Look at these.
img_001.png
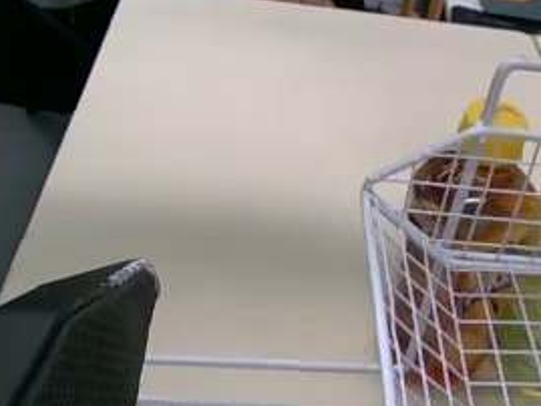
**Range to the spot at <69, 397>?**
7.6 centimetres

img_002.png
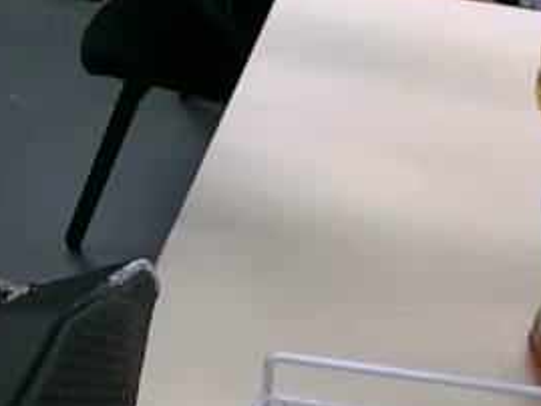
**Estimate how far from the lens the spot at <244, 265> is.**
44.6 centimetres

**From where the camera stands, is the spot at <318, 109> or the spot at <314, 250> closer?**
The spot at <314, 250>

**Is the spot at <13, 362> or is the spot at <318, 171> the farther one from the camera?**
The spot at <318, 171>

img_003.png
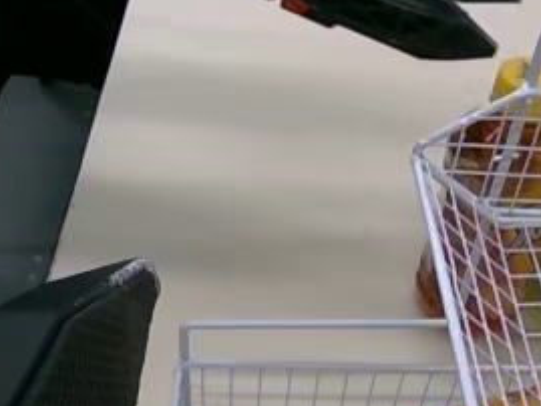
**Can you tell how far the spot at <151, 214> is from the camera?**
48.7 centimetres

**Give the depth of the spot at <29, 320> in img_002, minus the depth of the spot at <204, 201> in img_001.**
-43.9 centimetres

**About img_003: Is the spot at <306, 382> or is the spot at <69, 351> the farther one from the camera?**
The spot at <306, 382>

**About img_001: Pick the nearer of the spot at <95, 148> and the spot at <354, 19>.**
The spot at <95, 148>

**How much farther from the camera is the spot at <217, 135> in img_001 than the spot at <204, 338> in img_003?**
15.6 centimetres

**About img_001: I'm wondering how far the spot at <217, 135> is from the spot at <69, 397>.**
50.5 centimetres

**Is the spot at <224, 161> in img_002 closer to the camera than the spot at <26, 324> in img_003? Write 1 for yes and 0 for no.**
0

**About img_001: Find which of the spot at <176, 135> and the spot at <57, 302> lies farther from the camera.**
The spot at <176, 135>

